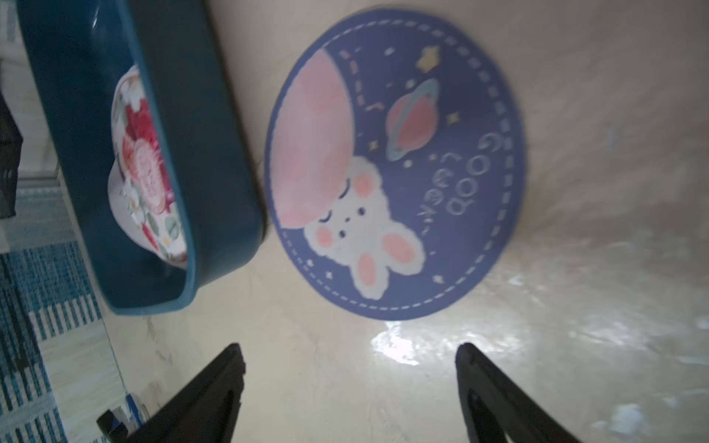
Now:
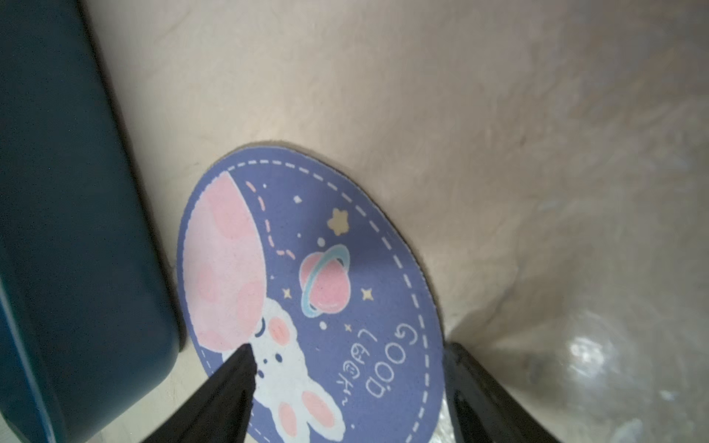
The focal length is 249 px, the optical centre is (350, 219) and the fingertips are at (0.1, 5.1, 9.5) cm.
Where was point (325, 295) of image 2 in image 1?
[412, 133]
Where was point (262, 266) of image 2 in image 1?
[350, 127]
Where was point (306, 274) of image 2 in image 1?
[394, 120]
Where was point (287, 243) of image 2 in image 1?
[376, 96]
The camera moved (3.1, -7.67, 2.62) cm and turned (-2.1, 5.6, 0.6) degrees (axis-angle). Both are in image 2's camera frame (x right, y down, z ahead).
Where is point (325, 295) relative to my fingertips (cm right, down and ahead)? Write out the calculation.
Same point in image 1: (412, 133)
Lens distortion: small
With the camera's turn undone = (412, 133) rotated by (2.1, -5.6, -0.6) degrees = (386, 124)
Shift in y = 124 − 295 = -171 px
Pixels from centre = 124 − 219 = -95 px
Depth = (focal length × move down − pixels from centre × move ahead) ÷ shift = (249 × (-7.67) − (-95) × 2.62) ÷ (-171) = (-1909.83 − (-248.9)) ÷ (-171) = -1660.93 ÷ (-171) = 9.7 cm
Right of the camera ≈ -0.9 cm
Down from the camera ≈ 2.8 cm
From the fingertips = (right, down, depth) − fingertips = (-0.9, 2.8, 9.7) − (0.1, 5.1, 9.5) = (-1.0, -2.3, 0.2) cm
Is that point where the fingertips would close? no
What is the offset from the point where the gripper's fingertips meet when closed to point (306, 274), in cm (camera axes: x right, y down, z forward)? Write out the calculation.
Same point in image 1: (394, 120)
Lens distortion: small
With the camera's turn undone = (394, 120) rotated by (2.1, -5.6, -0.6) degrees = (369, 110)
Shift in y = 110 − 274 = -164 px
Pixels from centre = 110 − 219 = -109 px
Depth = (focal length × move down − pixels from centre × move ahead) ÷ shift = (249 × (-7.67) − (-109) × 2.62) ÷ (-164) = (-1909.83 − (-285.58)) ÷ (-164) = -1624.25 ÷ (-164) = 9.9 cm
Right of the camera ≈ -1.7 cm
Down from the camera ≈ 2.0 cm
From the fingertips = (right, down, depth) − fingertips = (-1.7, 2.0, 9.9) − (0.1, 5.1, 9.5) = (-1.8, -3.1, 0.4) cm
Is that point where the fingertips would close? no
